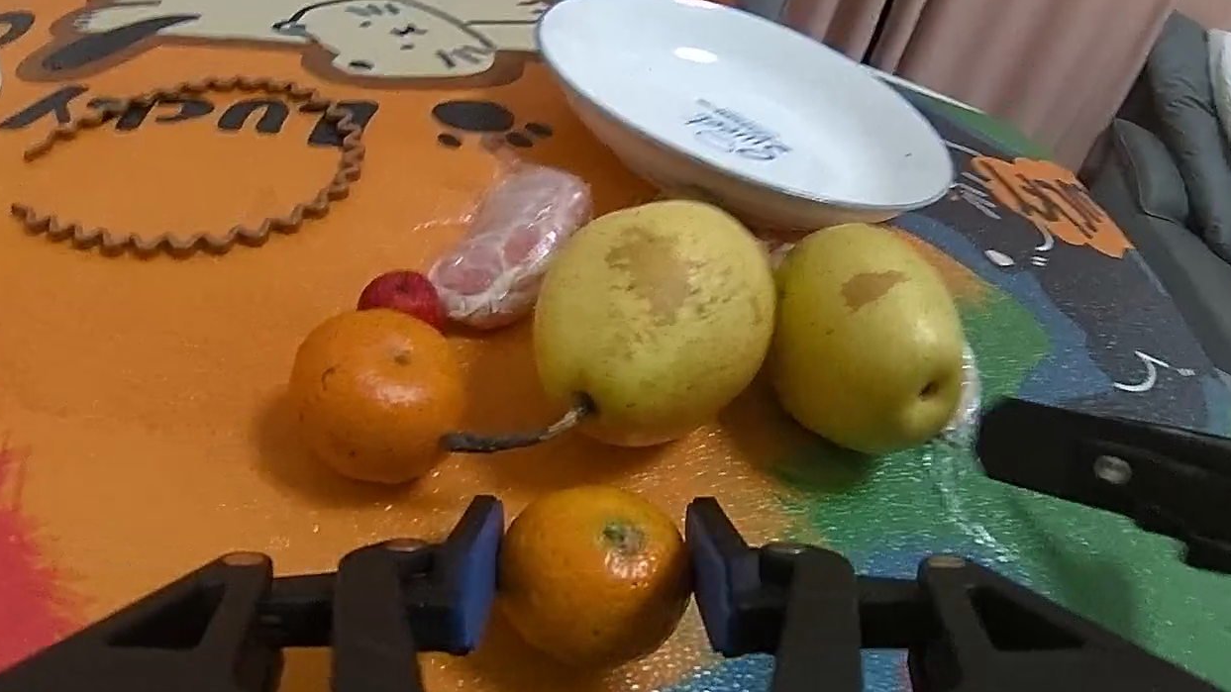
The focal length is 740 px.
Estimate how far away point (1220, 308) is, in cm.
128.2
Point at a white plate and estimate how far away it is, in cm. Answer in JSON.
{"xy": [724, 106], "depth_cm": 37.4}
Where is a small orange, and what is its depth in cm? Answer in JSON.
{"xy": [377, 382], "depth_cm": 16.0}
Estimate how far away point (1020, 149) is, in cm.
50.3
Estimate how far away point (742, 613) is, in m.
0.101
